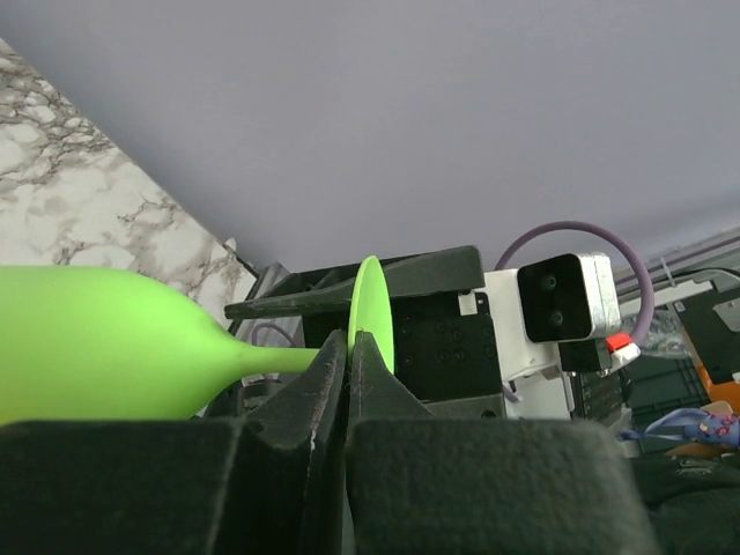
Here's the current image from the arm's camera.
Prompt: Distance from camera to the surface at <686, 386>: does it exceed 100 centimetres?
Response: Yes.

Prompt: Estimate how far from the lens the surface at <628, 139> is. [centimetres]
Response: About 53.4 centimetres.

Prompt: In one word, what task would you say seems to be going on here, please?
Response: Handover

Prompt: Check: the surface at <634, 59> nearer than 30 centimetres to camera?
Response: No.

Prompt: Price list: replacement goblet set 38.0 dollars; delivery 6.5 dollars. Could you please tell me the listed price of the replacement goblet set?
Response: 38.0 dollars

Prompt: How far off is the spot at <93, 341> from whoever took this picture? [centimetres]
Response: About 14.2 centimetres.

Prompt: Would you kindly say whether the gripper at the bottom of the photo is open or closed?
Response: The gripper is closed around the thin stem of the green goblet.

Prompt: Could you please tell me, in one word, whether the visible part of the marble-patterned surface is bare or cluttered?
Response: Bare

